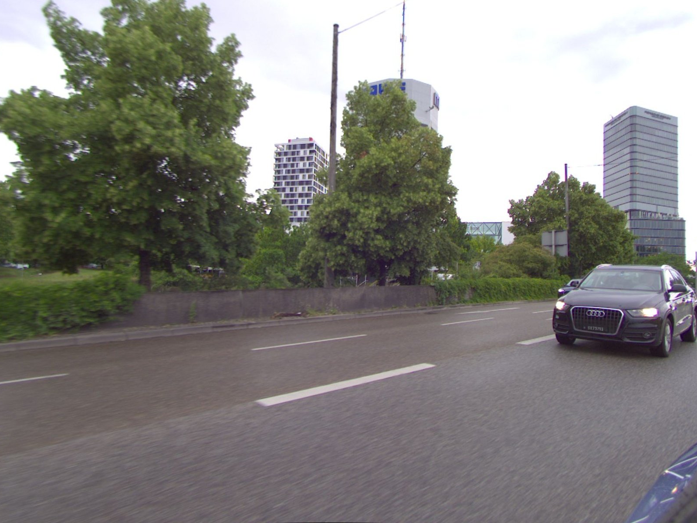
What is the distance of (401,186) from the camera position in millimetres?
17326

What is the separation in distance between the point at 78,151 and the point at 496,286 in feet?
61.6

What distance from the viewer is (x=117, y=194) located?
9683mm

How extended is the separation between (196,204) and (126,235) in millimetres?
1832

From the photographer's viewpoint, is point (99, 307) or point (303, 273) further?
point (303, 273)

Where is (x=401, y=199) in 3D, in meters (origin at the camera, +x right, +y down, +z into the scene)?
(2.01, -2.27, 16.46)

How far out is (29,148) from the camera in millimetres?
9684

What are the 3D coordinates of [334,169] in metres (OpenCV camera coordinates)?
(-0.57, -3.56, 17.39)

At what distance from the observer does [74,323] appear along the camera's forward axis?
30.8 feet

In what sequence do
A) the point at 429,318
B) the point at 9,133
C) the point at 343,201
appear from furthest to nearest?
the point at 343,201 → the point at 429,318 → the point at 9,133

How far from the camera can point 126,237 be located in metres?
10.5

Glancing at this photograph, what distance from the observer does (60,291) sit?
9.22m

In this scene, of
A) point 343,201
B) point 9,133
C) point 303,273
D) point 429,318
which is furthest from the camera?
point 303,273

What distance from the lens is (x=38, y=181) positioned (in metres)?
9.59

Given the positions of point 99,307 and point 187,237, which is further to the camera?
point 187,237

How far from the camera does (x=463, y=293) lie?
20.2 metres

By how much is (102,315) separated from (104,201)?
8.59ft

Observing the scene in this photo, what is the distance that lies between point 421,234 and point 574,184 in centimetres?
3102

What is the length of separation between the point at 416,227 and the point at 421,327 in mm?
6530

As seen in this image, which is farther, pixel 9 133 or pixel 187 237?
pixel 187 237

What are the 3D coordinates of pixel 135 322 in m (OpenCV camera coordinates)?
(-5.18, 1.44, 10.34)

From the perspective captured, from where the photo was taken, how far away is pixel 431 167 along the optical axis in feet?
59.7

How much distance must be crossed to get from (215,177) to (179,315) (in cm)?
359
